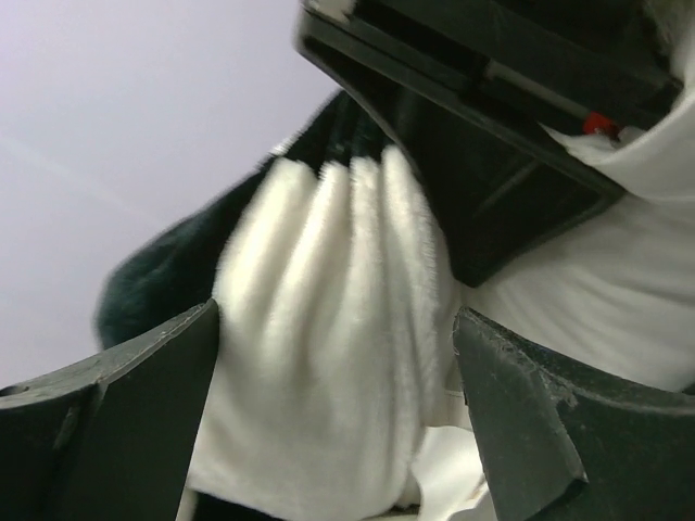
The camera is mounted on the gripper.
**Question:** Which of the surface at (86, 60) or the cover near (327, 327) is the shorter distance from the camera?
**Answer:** cover near (327, 327)

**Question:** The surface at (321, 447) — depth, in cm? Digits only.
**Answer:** 15.6

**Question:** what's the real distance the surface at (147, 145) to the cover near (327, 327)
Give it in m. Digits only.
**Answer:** 0.508

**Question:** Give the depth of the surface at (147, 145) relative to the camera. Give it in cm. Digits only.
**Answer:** 54.9

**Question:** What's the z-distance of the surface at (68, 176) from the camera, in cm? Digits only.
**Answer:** 52.4

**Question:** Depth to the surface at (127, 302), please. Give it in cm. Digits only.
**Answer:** 16.0

